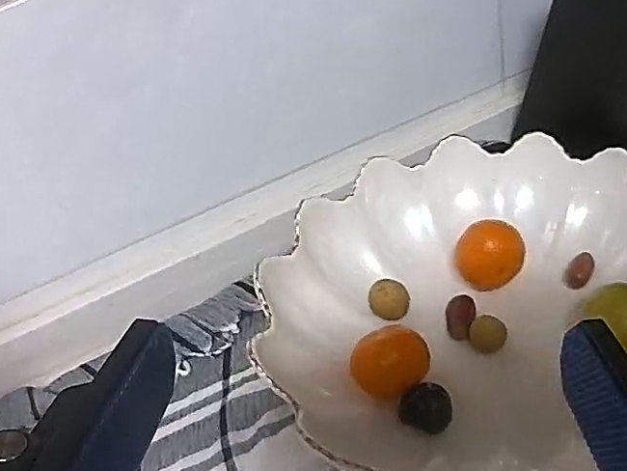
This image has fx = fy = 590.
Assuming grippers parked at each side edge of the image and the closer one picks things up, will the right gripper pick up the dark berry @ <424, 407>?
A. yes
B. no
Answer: A. yes
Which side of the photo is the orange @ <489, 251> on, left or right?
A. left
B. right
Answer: B. right
